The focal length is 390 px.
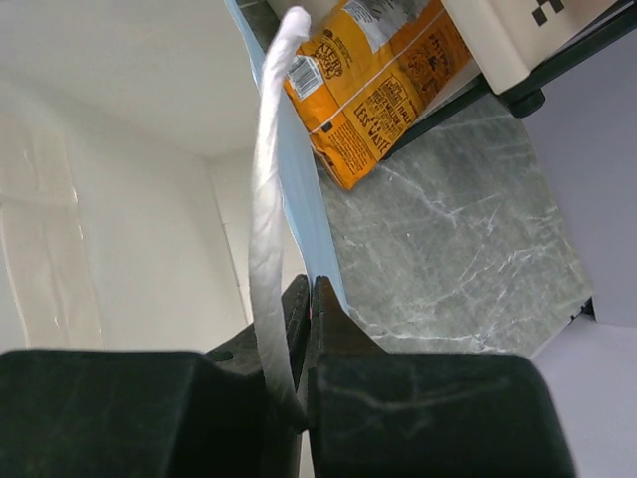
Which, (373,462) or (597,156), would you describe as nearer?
(373,462)

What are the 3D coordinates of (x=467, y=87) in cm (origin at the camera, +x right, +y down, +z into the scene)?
(19.2, -20.3, 52.8)

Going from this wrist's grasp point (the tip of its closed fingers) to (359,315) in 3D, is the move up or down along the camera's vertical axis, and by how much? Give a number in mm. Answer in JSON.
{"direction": "down", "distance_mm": 78}

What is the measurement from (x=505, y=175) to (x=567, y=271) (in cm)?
19.6

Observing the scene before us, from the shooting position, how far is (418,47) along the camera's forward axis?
1.506 feet

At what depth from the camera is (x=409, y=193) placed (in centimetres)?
51.9

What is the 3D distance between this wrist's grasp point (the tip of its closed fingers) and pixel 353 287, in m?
0.34

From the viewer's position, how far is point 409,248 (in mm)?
515

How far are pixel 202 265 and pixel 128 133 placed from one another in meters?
0.10

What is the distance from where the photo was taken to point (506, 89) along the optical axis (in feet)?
0.97

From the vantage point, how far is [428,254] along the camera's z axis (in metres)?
0.53

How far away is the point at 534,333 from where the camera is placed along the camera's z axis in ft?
1.95

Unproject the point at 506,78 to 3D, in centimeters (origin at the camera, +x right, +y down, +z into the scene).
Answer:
(13.5, -11.9, 29.1)

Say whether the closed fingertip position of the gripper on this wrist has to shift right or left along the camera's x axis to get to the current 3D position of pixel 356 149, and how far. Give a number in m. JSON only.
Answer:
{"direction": "right", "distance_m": 0.040}

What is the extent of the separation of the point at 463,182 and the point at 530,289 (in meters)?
0.20

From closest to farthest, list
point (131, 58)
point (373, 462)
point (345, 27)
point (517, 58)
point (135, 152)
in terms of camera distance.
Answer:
point (373, 462) < point (131, 58) < point (135, 152) < point (517, 58) < point (345, 27)

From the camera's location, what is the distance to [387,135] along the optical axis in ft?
1.50

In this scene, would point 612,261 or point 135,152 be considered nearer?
point 135,152

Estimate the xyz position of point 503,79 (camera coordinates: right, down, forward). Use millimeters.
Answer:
(133, -118, 292)

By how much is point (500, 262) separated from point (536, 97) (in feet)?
1.08

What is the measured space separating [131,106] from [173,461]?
23.3 cm

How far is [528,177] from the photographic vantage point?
603 millimetres

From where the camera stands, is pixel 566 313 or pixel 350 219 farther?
pixel 566 313

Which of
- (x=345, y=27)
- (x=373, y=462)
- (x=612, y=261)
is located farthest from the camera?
(x=612, y=261)

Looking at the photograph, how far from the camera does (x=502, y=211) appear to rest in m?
0.58

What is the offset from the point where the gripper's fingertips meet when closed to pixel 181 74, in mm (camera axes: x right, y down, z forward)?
(-69, -103, 52)

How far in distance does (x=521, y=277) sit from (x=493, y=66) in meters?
0.39
